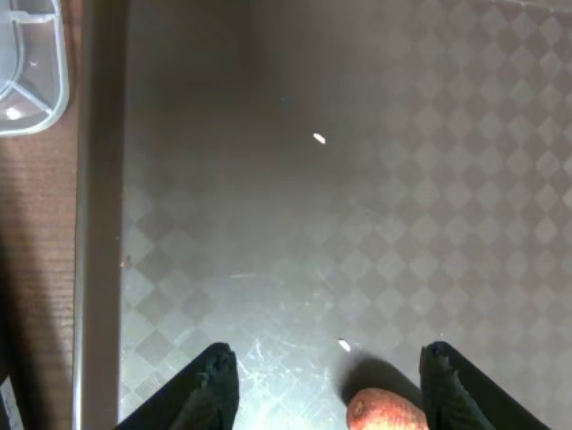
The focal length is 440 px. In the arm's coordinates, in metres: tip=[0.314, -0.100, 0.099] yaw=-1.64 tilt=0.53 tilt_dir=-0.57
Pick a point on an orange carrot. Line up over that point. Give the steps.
Orange carrot: at (386, 421)
Spot straight below the gripper: (258, 282)
Error right in the picture ≈ 0.055 m
Error up in the picture ≈ -0.060 m
Picture right, in the arm's axes = (cos(yaw), sin(yaw)) = (cos(-1.64), sin(-1.64)) = (-0.069, -0.998)
Picture up, in the arm's axes = (-sin(yaw), cos(yaw)) = (0.998, -0.069)
Move = error right · picture right + error up · picture up = 0.055 · (-0.069, -0.998) + (-0.060) · (0.998, -0.069) = (-0.064, -0.051) m
Goal = tip + move = (0.314, -0.100) + (-0.064, -0.051) = (0.250, -0.151) m
Length of the move = √((-0.064)² + (-0.051)²) = 0.082 m
Lined up before moving (within 0.02 m)? 0.082 ≥ 0.02, so no
